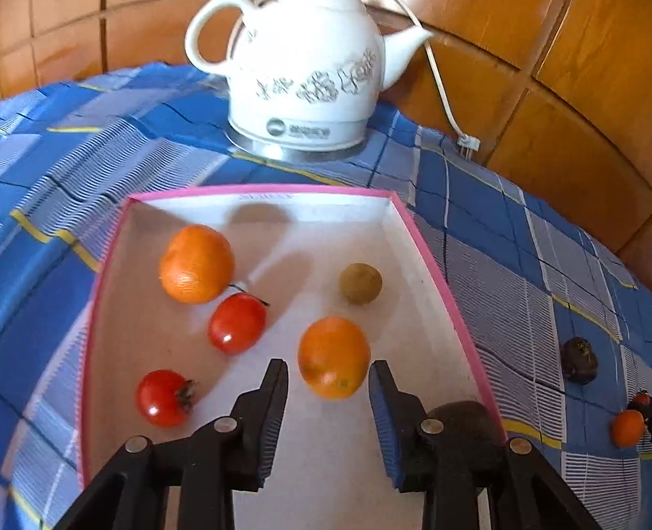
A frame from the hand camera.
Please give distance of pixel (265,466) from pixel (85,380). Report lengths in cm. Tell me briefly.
Pixel (265,466) and pixel (85,380) sit about 9.3 cm from each other.
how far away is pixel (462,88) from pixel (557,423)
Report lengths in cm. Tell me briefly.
Pixel (557,423) and pixel (462,88) are 41.9 cm apart.
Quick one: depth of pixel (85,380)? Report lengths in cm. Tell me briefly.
Pixel (85,380) is at a depth of 9.2 cm.
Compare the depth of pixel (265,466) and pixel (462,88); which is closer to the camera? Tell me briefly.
Between pixel (265,466) and pixel (462,88), the one that comes first in depth is pixel (265,466).
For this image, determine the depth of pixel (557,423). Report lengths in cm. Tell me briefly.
Pixel (557,423) appears at a camera distance of 15.5 cm.
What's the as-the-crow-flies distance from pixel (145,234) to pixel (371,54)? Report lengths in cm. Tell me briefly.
Measured in 3D, the distance from pixel (145,234) to pixel (371,54) is 23.1 cm.
